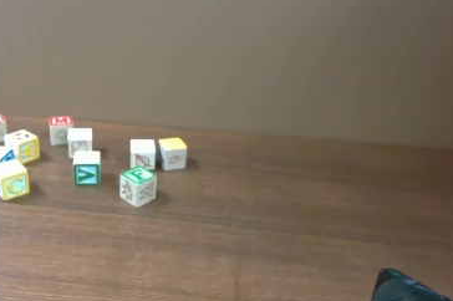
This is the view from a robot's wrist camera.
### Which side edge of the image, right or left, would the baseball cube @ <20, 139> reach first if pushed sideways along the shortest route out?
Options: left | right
left

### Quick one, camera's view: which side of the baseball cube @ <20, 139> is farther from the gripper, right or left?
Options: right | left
left

